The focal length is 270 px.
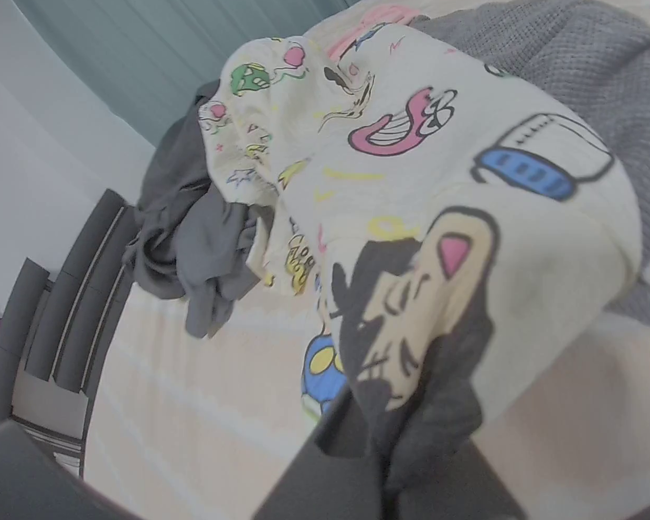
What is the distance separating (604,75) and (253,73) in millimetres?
249

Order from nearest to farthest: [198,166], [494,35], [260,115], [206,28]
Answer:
1. [494,35]
2. [260,115]
3. [198,166]
4. [206,28]

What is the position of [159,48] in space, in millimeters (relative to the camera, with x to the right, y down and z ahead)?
(-1002, -1109, 1146)

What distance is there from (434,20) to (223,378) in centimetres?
40.3

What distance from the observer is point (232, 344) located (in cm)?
21.9

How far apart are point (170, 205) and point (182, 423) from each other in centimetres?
19.5

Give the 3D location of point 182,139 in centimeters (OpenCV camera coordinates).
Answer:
(-16.4, -12.6, 27.4)

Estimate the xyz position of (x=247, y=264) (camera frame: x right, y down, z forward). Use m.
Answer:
(-0.060, 0.004, 0.215)

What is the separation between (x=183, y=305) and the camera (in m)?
0.308

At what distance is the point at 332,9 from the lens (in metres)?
0.908

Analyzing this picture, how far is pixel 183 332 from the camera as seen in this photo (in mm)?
280

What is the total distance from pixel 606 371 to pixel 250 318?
22.3 centimetres

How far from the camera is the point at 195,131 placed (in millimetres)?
271

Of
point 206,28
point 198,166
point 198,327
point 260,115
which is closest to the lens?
point 260,115

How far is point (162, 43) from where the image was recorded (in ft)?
3.686

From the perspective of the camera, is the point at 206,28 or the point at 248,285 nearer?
the point at 248,285

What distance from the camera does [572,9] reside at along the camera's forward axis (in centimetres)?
5.6

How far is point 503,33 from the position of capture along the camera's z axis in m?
0.094

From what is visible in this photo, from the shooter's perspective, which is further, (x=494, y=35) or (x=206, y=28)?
(x=206, y=28)

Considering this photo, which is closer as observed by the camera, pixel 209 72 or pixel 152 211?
pixel 152 211

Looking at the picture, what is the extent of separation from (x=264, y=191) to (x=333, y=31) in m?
0.663

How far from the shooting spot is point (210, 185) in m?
0.265

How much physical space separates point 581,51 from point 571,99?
2.2 cm
